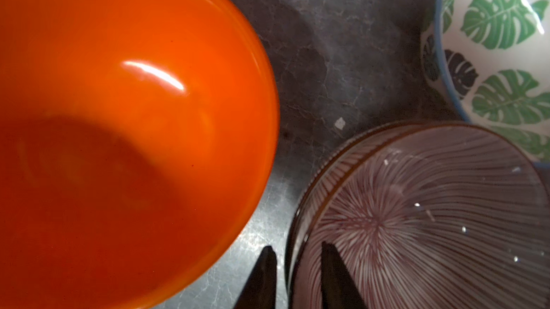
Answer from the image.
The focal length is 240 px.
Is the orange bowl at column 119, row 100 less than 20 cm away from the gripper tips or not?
Yes.

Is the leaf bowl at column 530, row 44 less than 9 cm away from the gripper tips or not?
No.

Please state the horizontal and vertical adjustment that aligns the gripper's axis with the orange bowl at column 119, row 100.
8.4 cm to the left and 4.7 cm up.

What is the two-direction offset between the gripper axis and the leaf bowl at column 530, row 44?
15.0 cm to the right and 6.2 cm up.

